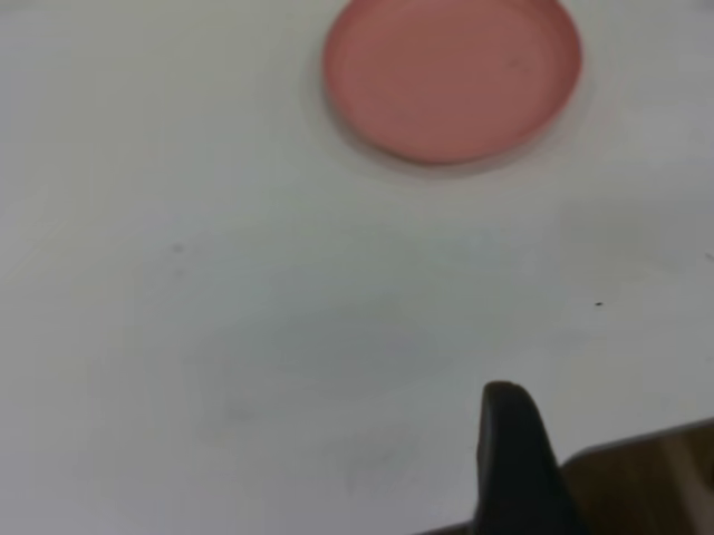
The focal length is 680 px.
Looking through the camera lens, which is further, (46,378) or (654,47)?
(654,47)

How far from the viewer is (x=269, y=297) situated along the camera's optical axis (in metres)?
0.474

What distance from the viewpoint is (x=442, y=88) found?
0.540m

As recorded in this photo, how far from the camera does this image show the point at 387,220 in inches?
19.45

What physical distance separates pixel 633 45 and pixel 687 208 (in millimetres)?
151

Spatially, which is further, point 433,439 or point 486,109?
point 486,109

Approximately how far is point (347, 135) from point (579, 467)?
0.951ft

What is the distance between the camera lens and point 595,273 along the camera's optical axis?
464 mm

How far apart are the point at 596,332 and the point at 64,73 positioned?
0.470 m

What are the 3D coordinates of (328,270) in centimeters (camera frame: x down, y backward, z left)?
(-0.4, -48.0, 2.5)

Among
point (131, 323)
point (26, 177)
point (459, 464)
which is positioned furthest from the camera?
point (26, 177)

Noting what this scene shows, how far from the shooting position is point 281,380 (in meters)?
0.447

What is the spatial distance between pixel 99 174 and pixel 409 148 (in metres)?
0.239

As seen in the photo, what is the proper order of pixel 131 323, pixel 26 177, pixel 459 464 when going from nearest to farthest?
pixel 459 464
pixel 131 323
pixel 26 177

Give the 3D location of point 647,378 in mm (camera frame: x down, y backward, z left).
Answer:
(64, -431, -177)

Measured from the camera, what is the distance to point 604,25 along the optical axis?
1.825 ft

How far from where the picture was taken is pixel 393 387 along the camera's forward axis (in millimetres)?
439

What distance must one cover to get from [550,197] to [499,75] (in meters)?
0.117

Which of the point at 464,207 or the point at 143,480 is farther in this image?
the point at 464,207

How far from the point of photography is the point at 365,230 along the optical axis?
0.492 metres

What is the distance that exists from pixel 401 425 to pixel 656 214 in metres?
0.232

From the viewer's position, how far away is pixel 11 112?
1.846 ft

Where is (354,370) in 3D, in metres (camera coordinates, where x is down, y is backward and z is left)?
(0.062, -0.446, 0.007)
